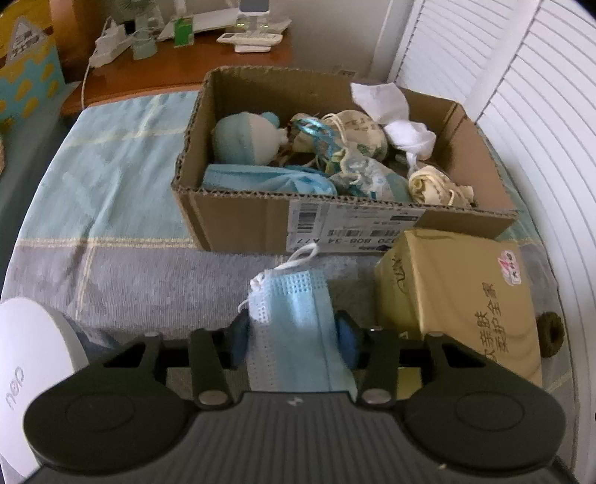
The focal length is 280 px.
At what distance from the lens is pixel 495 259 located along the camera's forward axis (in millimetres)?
135

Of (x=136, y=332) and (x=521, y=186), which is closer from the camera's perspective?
(x=136, y=332)

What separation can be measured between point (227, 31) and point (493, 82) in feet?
1.891

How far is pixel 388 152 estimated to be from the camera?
0.738ft

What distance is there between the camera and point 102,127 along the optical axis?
239mm

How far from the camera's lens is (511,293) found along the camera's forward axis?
4.97 inches

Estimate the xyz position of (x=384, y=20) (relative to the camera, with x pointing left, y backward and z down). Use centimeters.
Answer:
(-25.9, -56.8, -67.2)

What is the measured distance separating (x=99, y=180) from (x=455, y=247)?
0.287 meters

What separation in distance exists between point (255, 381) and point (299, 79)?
0.712ft

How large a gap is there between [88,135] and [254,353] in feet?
1.003

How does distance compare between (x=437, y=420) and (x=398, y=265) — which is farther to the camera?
(x=398, y=265)

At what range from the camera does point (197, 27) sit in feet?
1.552

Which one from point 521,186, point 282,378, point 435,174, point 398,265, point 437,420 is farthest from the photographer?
point 521,186

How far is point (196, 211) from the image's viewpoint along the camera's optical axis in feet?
0.442

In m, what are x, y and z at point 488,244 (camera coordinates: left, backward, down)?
(-0.118, -0.140, -0.004)

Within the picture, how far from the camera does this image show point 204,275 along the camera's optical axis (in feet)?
0.581

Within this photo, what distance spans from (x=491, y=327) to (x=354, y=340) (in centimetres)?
8.2

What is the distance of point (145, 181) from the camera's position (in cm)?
20.9

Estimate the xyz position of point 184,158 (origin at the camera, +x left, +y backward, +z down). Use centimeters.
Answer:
(5.6, -12.8, -4.7)

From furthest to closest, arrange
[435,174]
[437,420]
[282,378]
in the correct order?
[435,174]
[282,378]
[437,420]

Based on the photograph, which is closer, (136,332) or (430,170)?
(136,332)

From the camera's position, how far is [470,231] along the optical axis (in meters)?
0.158

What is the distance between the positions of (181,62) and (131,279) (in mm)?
479
